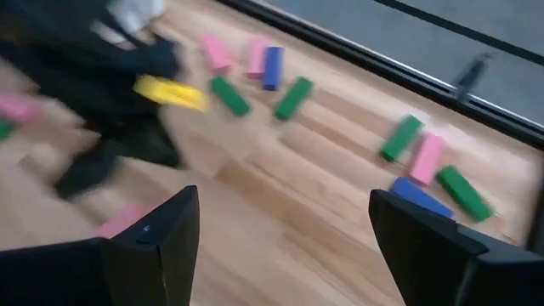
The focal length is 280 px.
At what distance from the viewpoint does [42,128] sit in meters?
0.407

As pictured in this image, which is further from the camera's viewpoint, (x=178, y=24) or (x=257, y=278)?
(x=178, y=24)

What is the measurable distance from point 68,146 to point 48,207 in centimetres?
8.9

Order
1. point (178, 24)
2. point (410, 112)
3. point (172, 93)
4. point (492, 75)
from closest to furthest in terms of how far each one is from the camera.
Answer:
point (172, 93)
point (410, 112)
point (178, 24)
point (492, 75)

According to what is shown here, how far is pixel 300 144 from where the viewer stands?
391 millimetres

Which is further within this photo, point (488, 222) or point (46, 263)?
point (488, 222)

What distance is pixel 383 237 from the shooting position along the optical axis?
0.098 m

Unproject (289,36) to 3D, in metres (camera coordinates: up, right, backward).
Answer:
(0.199, 0.021, -0.469)

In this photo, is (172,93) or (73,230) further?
(73,230)

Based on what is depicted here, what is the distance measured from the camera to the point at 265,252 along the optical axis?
1.100 ft

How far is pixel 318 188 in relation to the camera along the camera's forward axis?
0.366 metres

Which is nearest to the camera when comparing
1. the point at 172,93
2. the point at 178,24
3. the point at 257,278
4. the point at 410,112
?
the point at 172,93

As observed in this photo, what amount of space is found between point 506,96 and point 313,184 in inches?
61.91

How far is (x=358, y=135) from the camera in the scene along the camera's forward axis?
39.5 cm

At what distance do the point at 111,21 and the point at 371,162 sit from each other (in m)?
0.326

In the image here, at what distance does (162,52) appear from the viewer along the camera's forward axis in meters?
0.218

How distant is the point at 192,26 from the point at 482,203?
0.516m

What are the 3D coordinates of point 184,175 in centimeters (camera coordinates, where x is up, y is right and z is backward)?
(-3.0, -12.7, -37.5)

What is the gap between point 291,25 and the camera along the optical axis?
18.16 inches

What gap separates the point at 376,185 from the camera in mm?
366

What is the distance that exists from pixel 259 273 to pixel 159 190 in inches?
6.68

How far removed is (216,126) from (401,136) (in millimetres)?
262

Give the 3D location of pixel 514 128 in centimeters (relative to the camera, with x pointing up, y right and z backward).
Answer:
(3.5, 33.1, -38.1)
